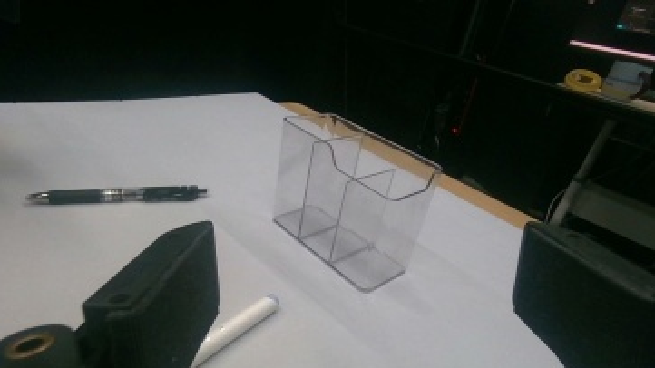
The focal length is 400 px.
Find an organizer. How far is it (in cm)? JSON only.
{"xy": [354, 184], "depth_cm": 29.0}
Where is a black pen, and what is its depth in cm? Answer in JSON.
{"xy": [167, 193], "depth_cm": 37.8}
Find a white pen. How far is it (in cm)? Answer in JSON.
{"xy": [240, 323], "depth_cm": 25.1}
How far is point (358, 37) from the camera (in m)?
1.495
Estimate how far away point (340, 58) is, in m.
1.581
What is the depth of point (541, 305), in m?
0.087
